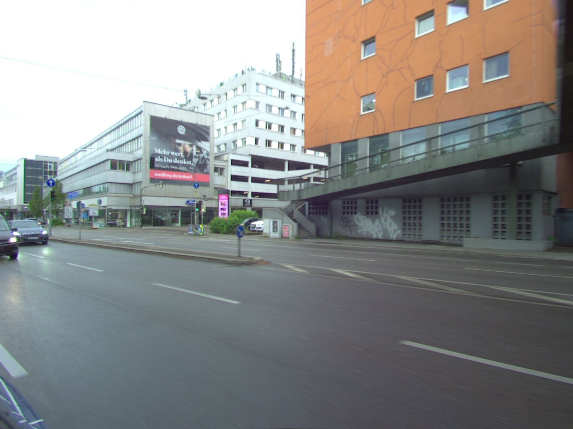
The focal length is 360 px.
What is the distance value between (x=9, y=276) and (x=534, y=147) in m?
19.3

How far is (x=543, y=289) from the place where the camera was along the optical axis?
7088 millimetres

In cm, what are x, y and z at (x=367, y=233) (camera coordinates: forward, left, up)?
(2580, -588, -137)

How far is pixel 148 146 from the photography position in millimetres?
54376

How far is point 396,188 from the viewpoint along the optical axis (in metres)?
24.0

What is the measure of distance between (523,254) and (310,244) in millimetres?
11509

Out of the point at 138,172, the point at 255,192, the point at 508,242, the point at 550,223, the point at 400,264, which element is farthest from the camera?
the point at 255,192

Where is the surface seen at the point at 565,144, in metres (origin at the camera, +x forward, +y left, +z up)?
(14.68, -11.57, 2.82)

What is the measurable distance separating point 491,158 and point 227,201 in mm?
30479

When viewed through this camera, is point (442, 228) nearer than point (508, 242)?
No

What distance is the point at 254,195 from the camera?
75.6m

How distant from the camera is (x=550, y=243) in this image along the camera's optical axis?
1701 cm

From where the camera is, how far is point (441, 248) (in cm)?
1930

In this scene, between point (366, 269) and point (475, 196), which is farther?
point (475, 196)

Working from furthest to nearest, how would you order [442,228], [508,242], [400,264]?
[442,228] → [508,242] → [400,264]

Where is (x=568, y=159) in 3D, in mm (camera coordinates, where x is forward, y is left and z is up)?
(21088, -16798, 3206)

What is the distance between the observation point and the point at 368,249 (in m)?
20.0

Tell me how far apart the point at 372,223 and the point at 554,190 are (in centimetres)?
1068

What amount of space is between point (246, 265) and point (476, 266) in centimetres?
718

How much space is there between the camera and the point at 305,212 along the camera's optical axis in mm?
31671

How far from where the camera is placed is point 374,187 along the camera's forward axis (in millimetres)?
22507

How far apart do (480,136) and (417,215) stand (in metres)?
5.83

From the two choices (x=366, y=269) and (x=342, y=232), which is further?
(x=342, y=232)
